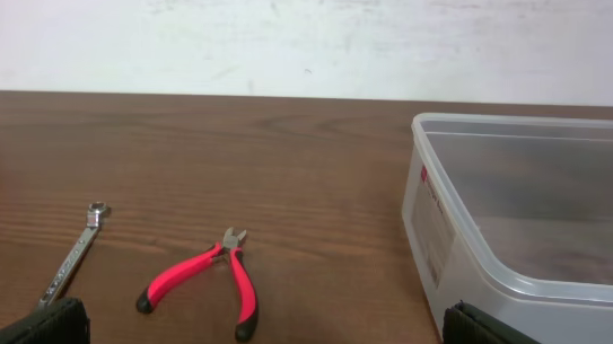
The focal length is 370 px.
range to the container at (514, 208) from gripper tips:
0.347 m
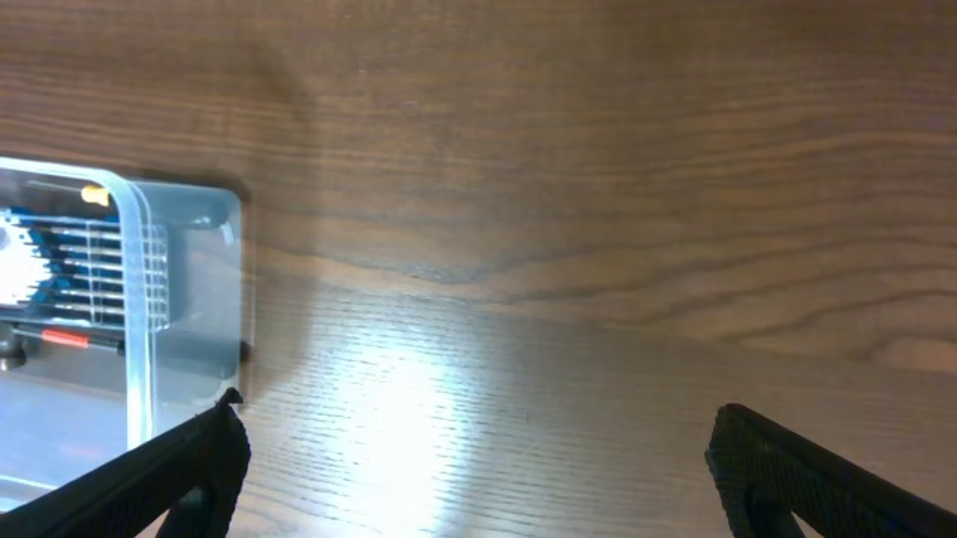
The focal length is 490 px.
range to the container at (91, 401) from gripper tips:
0.392 m
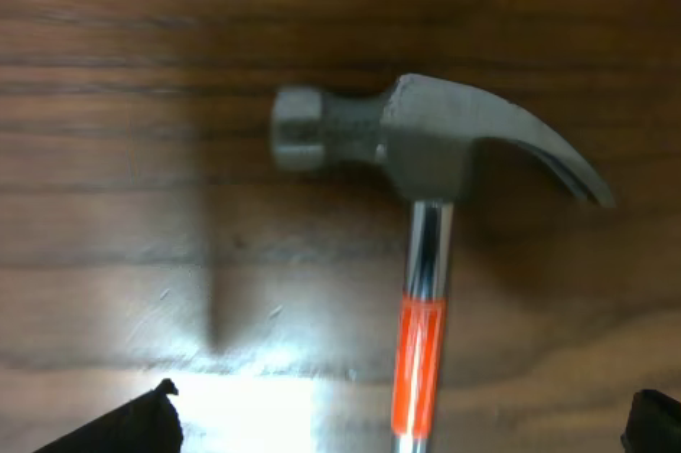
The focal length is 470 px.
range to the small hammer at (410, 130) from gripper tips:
0.060 m
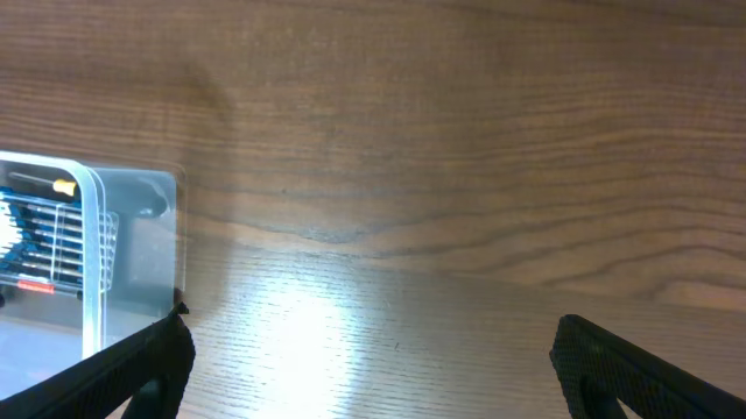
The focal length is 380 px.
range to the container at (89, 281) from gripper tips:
0.215 m
